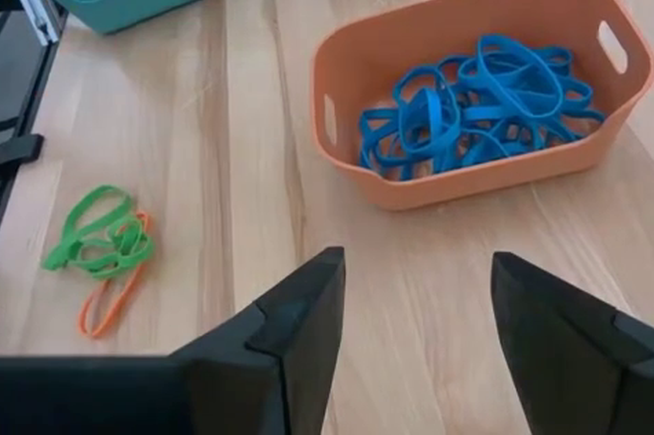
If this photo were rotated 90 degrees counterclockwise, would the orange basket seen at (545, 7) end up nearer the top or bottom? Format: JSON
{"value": "top"}
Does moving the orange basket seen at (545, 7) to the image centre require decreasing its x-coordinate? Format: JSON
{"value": "yes"}
